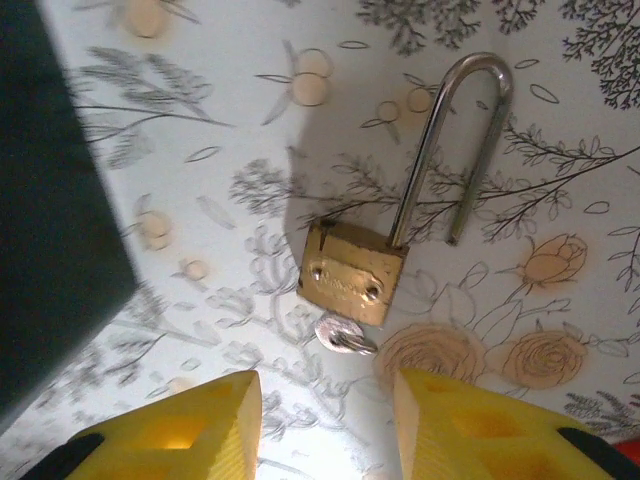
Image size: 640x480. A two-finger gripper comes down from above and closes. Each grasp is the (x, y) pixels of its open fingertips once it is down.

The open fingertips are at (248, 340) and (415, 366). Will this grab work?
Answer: No

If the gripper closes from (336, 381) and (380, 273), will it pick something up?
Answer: No

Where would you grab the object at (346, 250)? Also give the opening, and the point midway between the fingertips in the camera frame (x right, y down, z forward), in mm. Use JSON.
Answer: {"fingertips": [[330, 326], [371, 198]], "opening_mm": 47, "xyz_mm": [8, 9, 125]}

